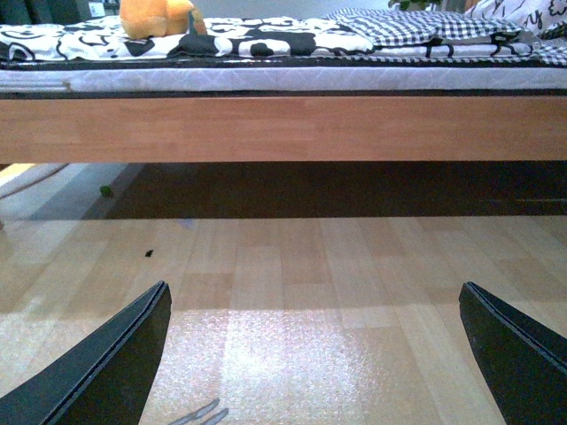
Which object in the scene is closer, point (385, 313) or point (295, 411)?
point (295, 411)

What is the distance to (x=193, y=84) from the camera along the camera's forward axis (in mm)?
872

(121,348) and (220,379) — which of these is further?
(220,379)

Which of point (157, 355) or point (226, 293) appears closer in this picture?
point (157, 355)

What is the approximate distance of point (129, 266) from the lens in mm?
975

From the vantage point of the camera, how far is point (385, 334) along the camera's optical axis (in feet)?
2.547

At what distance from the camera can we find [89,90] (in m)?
0.882

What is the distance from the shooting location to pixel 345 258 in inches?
39.45

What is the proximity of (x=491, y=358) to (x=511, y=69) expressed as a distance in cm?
101.0

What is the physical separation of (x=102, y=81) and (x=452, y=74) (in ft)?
2.857

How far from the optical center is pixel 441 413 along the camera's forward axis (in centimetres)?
60.4

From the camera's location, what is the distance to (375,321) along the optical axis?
809 millimetres

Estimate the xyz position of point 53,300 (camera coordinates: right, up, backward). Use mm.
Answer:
(-571, -209, -868)

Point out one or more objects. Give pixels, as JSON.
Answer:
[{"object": "toy", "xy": [157, 16]}]

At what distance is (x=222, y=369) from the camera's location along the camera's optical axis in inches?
27.53

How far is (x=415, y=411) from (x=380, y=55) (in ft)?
2.635

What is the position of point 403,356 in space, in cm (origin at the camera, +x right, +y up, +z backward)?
(24.7, -28.8, -72.1)

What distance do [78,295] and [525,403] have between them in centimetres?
100.2
